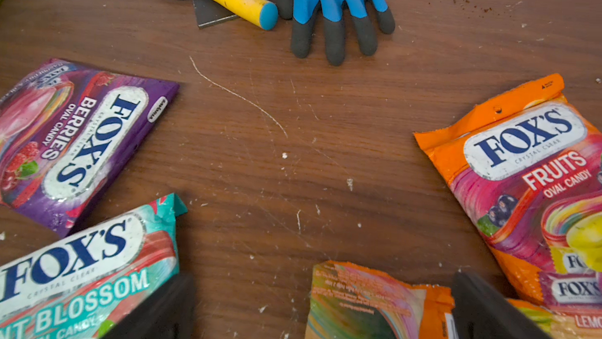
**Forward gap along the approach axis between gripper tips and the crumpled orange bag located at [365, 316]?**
3.6 centimeters.

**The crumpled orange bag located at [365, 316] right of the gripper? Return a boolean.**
true

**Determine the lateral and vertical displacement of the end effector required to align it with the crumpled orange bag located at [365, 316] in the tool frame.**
3.0 centimeters right, 7.2 centimeters down.

